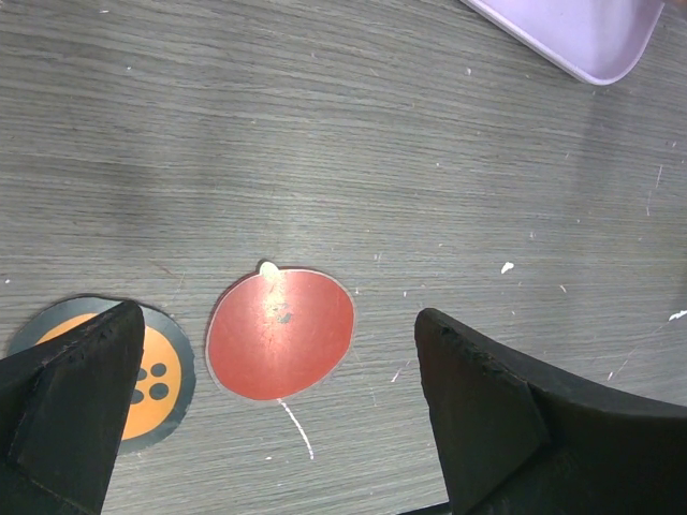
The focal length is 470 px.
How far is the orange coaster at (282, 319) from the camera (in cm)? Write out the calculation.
Actual size ≈ 7.8 cm
Opposite edges: (268, 400), (291, 268)
Apparent size = √((291 − 268)² + (400 − 268)²) = 134 px
Distance from the camera = focal length × actual size / apparent size = 470 × 7.8 / 134 = 27.4 cm
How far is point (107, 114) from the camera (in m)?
0.193
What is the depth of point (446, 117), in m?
0.257
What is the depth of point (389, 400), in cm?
30.3
